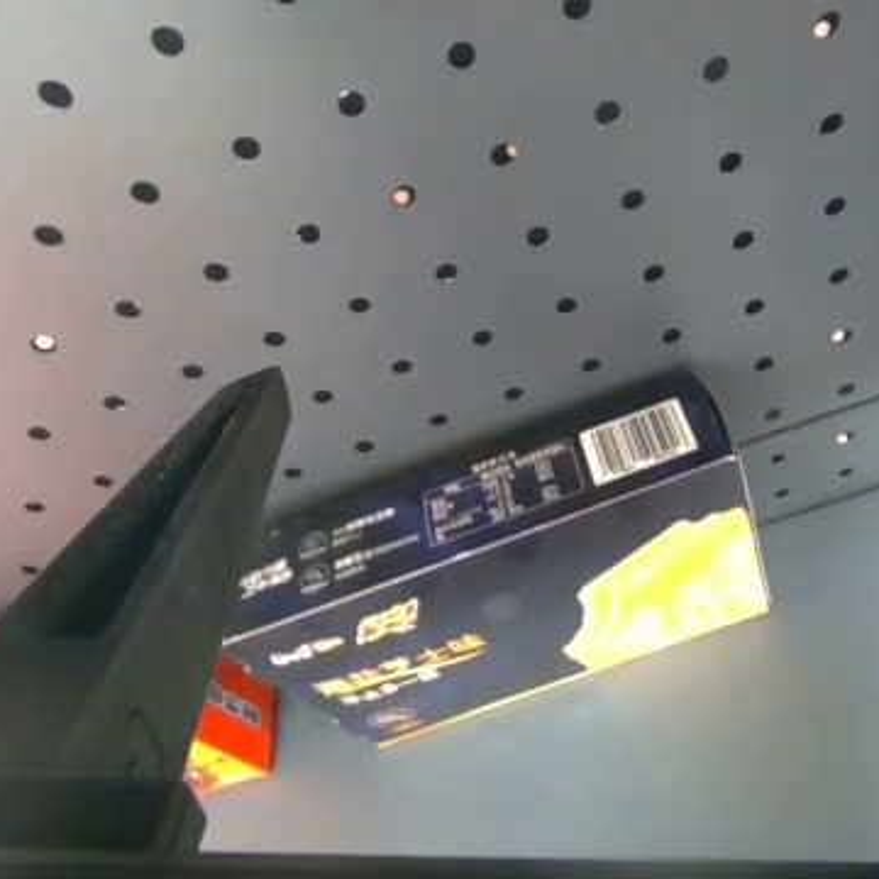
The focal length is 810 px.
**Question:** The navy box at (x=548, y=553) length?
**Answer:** 15.6cm

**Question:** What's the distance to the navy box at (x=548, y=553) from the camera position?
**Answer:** 23.3cm

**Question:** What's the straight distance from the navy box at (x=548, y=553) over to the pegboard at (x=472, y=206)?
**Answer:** 9.8cm

